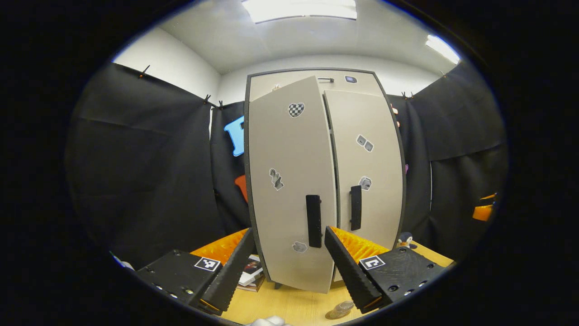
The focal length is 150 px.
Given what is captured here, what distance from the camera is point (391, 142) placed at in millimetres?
361

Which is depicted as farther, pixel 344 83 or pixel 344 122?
pixel 344 83

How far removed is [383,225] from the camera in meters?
0.347

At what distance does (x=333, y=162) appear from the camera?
12.42 inches

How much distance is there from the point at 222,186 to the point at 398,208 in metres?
1.091

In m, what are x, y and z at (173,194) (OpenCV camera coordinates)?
(-0.685, 0.203, 0.641)

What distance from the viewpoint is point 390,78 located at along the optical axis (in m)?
1.193

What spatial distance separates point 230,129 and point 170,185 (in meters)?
0.660

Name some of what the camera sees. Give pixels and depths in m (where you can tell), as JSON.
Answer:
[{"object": "beige cabinet", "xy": [323, 81], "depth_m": 0.438}, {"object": "toy penguin", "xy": [405, 240]}]

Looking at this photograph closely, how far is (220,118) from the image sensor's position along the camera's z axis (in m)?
1.066

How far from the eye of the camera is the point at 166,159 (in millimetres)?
628

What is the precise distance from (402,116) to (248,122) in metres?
1.173

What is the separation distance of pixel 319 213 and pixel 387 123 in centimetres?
37.1

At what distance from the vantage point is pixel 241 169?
104.2cm

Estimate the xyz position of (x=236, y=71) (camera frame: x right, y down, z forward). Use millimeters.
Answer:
(-755, -1521, 1573)

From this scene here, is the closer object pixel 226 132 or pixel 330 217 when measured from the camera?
pixel 330 217

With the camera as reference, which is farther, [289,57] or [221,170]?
[289,57]

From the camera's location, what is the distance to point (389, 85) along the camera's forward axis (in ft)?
3.901
